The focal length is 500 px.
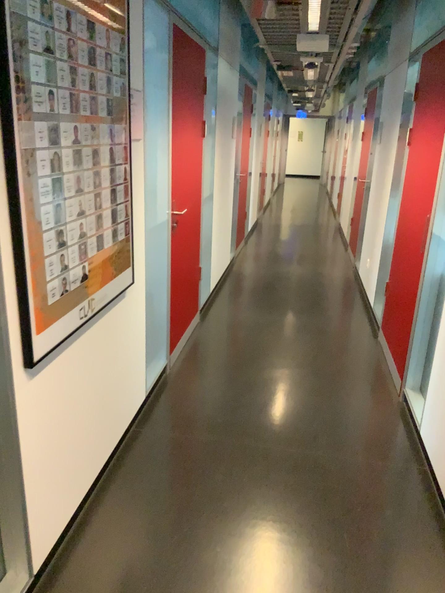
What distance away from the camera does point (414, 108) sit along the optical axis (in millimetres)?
3402

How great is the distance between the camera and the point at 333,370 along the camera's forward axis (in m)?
3.44

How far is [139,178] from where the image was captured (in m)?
2.26

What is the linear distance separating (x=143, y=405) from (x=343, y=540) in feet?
4.43

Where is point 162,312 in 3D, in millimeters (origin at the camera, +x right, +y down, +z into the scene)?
(-376, 144, 3139)

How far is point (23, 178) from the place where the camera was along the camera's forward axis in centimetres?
135

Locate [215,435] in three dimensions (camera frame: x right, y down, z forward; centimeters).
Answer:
(-3, 78, 265)

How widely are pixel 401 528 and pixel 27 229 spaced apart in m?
1.88

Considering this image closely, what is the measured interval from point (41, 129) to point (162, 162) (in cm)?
148

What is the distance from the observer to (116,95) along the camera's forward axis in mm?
1940

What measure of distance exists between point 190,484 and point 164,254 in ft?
4.52

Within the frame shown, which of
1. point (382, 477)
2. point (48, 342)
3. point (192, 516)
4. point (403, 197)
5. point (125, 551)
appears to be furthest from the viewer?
point (403, 197)

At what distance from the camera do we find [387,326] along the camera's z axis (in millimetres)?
3336

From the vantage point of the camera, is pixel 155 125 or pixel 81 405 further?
pixel 155 125

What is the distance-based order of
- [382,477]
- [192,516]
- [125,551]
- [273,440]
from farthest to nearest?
[273,440]
[382,477]
[192,516]
[125,551]

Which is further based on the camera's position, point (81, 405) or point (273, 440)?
point (273, 440)

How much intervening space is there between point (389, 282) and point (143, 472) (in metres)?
2.09

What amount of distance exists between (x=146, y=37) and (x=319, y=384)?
2.28m

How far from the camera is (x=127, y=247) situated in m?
2.28

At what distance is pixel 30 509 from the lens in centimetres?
161

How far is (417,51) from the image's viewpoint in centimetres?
342

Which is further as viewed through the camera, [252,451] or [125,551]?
[252,451]

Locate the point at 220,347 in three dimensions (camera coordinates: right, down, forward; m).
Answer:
(-0.01, 0.44, 3.76)
